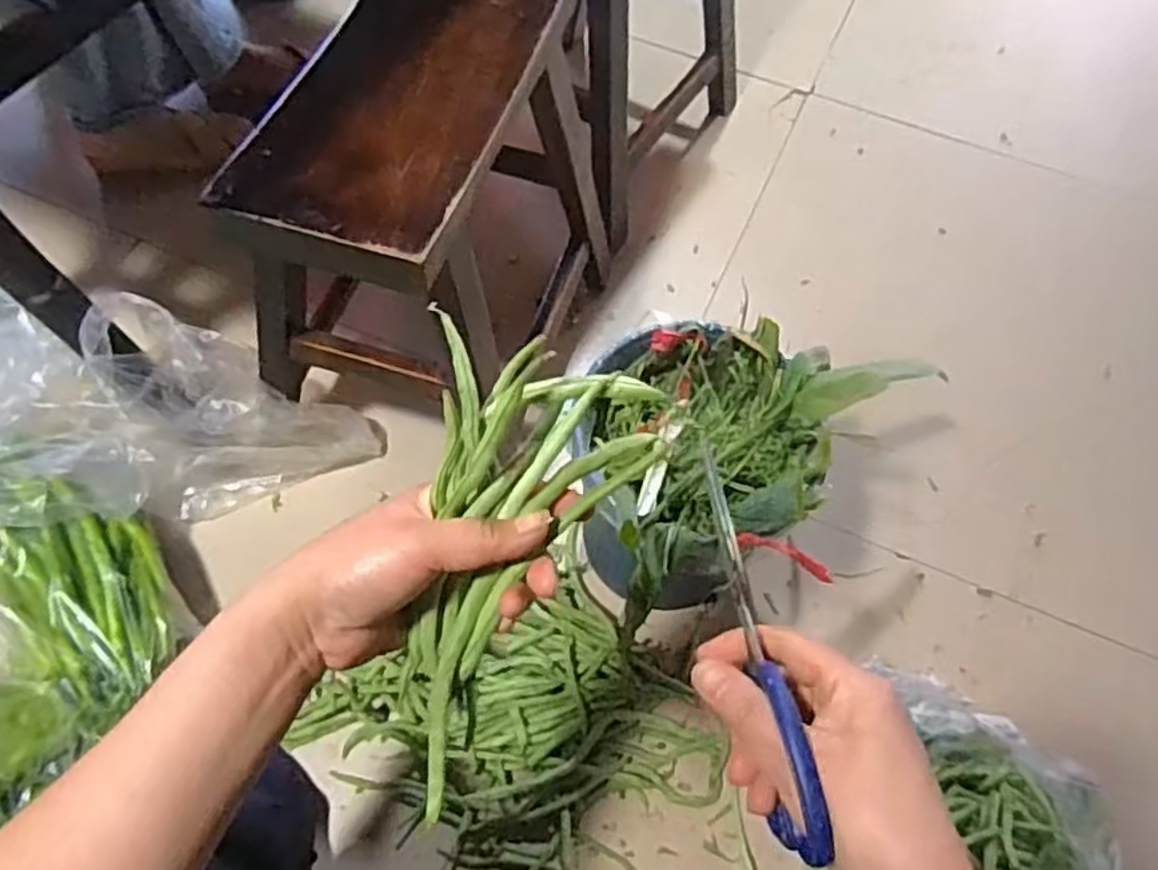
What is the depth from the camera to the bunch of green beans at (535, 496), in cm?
36.8
